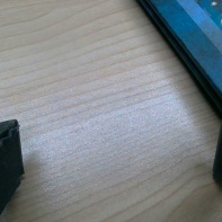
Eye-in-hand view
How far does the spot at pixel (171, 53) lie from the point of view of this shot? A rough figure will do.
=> About 0.13 metres.
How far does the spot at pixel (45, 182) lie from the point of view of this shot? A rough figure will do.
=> About 0.10 metres.
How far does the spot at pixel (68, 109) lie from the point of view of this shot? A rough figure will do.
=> About 0.11 metres.
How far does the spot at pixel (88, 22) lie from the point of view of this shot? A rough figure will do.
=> About 0.14 metres.
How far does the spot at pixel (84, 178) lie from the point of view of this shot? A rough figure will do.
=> About 0.10 metres.
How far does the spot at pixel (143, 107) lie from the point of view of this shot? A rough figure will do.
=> About 0.12 metres.
